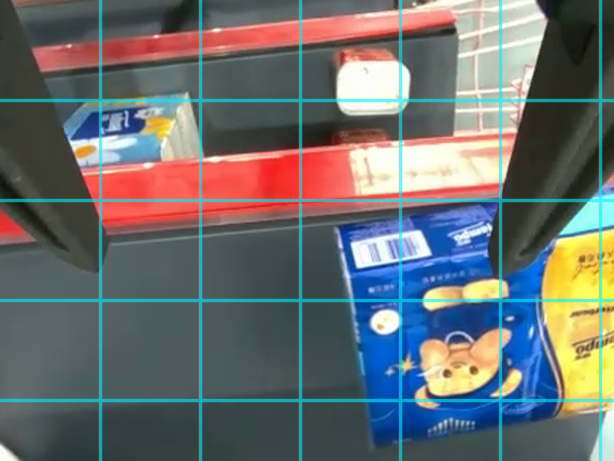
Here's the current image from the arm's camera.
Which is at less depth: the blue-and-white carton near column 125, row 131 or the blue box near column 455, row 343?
the blue box
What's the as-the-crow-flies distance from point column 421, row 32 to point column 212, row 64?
27.6 cm
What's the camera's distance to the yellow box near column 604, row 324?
27.4 cm
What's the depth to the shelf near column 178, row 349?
33.5 cm
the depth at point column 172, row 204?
29.8 cm
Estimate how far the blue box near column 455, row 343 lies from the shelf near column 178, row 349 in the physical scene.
18.0 cm
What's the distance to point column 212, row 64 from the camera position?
65.6 cm
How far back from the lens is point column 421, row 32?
64.3 cm
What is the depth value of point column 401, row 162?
30.4 cm
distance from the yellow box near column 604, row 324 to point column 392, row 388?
12.7 cm
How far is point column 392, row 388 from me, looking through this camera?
28.6 cm
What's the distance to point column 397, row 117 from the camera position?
69.1 cm
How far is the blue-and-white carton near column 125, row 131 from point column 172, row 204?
31.8 cm
